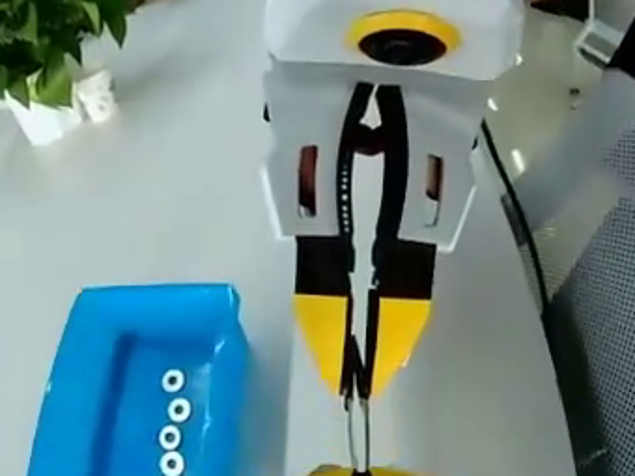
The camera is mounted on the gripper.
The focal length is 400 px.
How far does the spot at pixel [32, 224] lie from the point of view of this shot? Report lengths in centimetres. That's 38.5 centimetres.
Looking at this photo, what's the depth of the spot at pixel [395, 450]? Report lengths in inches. About 7.7 inches.
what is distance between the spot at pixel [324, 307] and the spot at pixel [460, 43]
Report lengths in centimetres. roughly 10.1 centimetres
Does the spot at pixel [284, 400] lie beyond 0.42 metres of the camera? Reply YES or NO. NO.
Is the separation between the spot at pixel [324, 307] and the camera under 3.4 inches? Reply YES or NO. NO.
